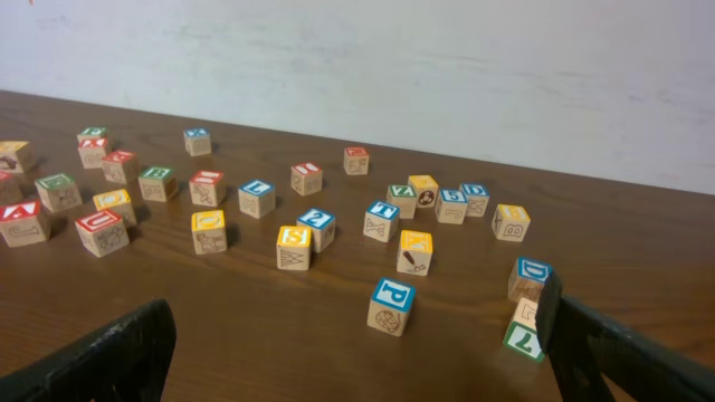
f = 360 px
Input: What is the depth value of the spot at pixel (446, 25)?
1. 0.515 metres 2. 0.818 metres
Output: 1
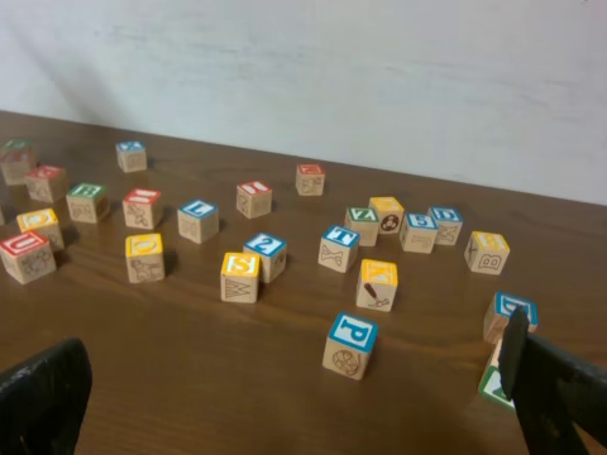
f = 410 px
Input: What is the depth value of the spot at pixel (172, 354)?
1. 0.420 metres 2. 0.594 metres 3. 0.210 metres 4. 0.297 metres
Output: 4
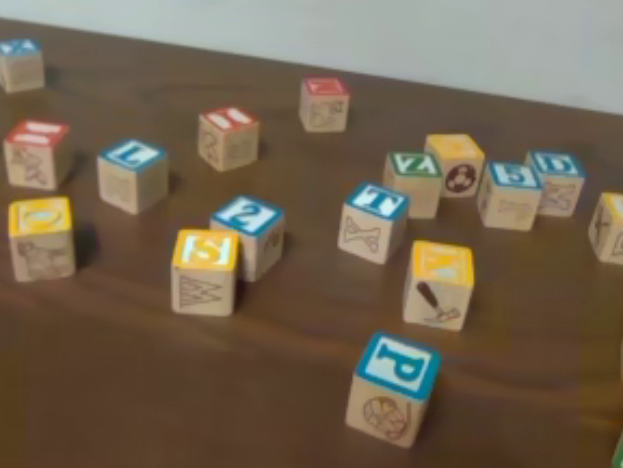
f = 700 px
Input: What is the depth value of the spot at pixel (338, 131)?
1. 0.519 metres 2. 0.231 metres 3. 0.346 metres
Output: 1
